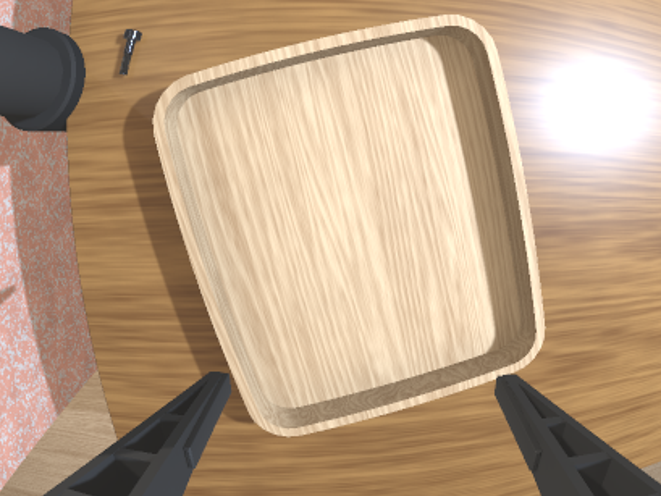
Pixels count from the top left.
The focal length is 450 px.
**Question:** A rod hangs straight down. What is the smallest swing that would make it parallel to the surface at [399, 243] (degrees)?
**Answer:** ~90°

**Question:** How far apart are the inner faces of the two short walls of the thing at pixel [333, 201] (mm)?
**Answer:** ~282 millimeters

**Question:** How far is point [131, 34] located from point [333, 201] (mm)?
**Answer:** ~214 millimeters

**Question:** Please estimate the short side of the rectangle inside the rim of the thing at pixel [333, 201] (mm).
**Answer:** ~244 millimeters

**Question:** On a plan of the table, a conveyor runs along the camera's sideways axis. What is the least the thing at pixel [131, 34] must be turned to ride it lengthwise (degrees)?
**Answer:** ~78°

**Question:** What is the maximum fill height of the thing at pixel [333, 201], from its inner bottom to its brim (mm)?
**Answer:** ~32 millimeters

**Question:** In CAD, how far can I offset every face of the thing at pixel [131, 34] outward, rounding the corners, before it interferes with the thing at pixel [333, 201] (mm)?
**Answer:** ~49 millimeters

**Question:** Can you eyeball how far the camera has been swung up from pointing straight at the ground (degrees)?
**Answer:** ~13°

